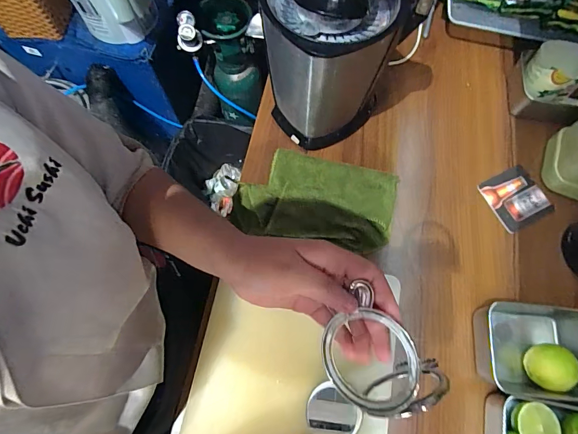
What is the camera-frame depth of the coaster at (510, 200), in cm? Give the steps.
Opposite edges: (498, 174), (531, 223)
Real size across the view ~ 9.3 cm
Size in pixels = sqrt((531 - 498)**2 + (223 - 174)**2) = 59 px
Focal length ~ 350 px
Distance = focal length * real size / size in pixels = 350 * 9.3 / 59 = 55.2 cm
